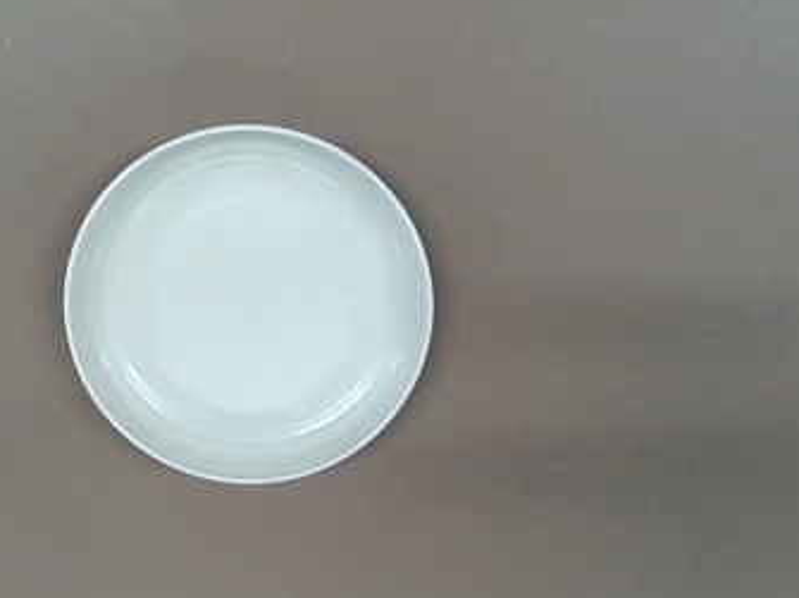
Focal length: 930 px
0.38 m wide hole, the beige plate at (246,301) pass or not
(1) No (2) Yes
2

